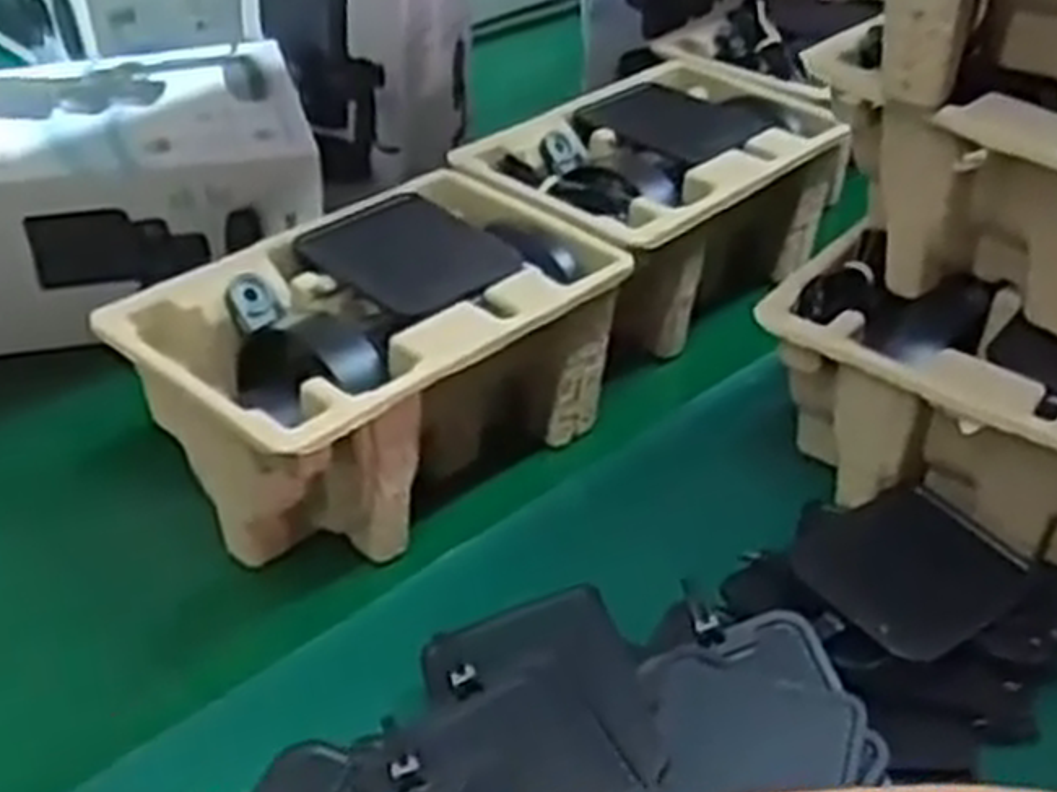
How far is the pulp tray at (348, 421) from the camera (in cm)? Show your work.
Opposite edges: (179, 449), (633, 260)
True size ≈ 24.7 cm
Size in the image = sqrt((633 - 179)^2 + (449 - 260)^2) = 492 px
Focal length ≈ 1300 px
Depth = focal length * true size / size in the image = 1300 * 24.7 / 492 = 65.3 cm
